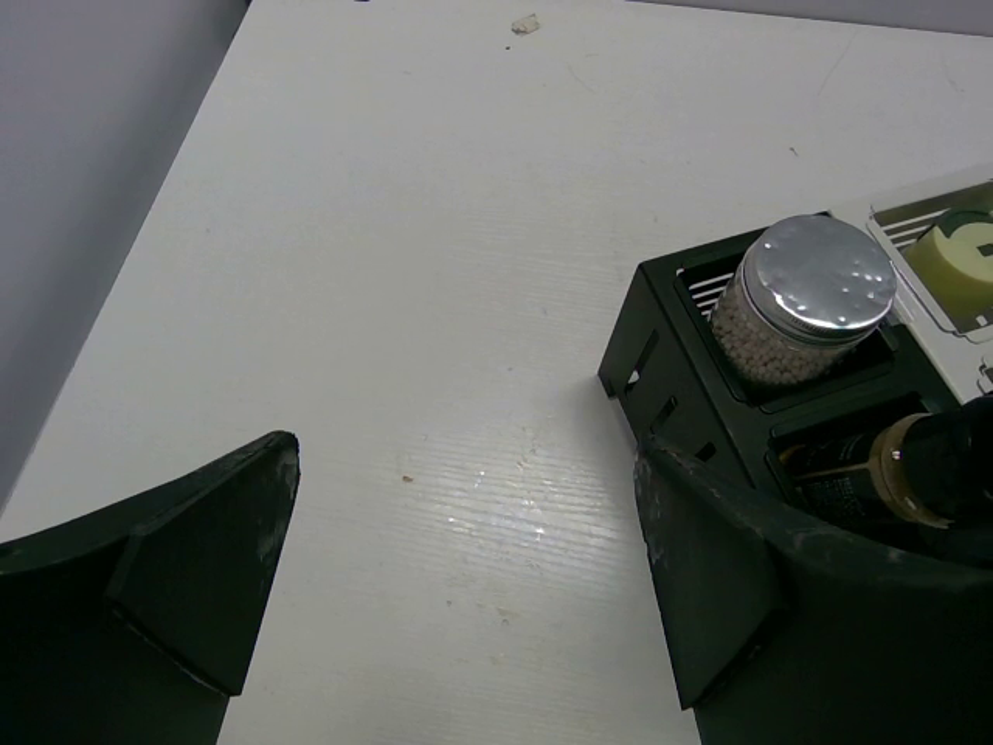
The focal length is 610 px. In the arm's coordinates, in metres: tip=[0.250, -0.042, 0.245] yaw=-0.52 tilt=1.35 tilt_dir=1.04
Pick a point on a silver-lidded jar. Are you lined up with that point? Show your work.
Silver-lidded jar: pixel (807, 292)
Where the gripper would land, going straight down: (465, 584)
Gap right in the image ≈ 0.134 m
Gap up in the image ≈ 0.086 m
Image right, in the arm's axes = (cos(yaw), sin(yaw)) = (cos(-0.52), sin(-0.52)) = (0.868, -0.497)
Image up, in the arm's axes = (-sin(yaw), cos(yaw)) = (0.497, 0.868)
Move = gap right × image right + gap up × image up = 0.134 × (0.868, -0.497) + 0.086 × (0.497, 0.868) = (0.159, 0.008) m
New position = tip + move = (0.250, -0.042) + (0.159, 0.008) = (0.409, -0.034) m
Distance to move = √(0.159² + 0.008²) = 0.159 m
Lined up (within 0.02 m)? 0.159 ≥ 0.02, so no
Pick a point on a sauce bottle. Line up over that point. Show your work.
Sauce bottle: pixel (954, 256)
Where the gripper would land, going straight down: (465, 584)
Gap right in the image ≈ 0.238 m
Gap up in the image ≈ 0.134 m
Image right, in the arm's axes = (cos(yaw), sin(yaw)) = (cos(-0.52), sin(-0.52)) = (0.868, -0.497)
Image up, in the arm's axes = (-sin(yaw), cos(yaw)) = (0.497, 0.868)
Move = gap right × image right + gap up × image up = 0.238 × (0.868, -0.497) + 0.134 × (0.497, 0.868) = (0.273, -0.002) m
New position = tip + move = (0.250, -0.042) + (0.273, -0.002) = (0.523, -0.044) m
Distance to move = √(0.273² + (-0.002)²) = 0.273 m
Lined up already (within 0.02 m)? 0.273 ≥ 0.02, so no
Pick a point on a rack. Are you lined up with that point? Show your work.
Rack: pixel (652, 334)
Where the gripper would land, going straight down: (465, 584)
Gap right in the image ≈ 0.093 m
Gap up in the image ≈ 0.105 m
Image right, in the arm's axes = (cos(yaw), sin(yaw)) = (cos(-0.52), sin(-0.52)) = (0.868, -0.497)
Image up, in the arm's axes = (-sin(yaw), cos(yaw)) = (0.497, 0.868)
Move = gap right × image right + gap up × image up = 0.093 × (0.868, -0.497) + 0.105 × (0.497, 0.868) = (0.133, 0.045) m
New position = tip + move = (0.250, -0.042) + (0.133, 0.045) = (0.383, 0.003) m
Distance to move = √(0.133² + 0.045²) = 0.140 m
Lined up (within 0.02 m)? 0.140 ≥ 0.02, so no
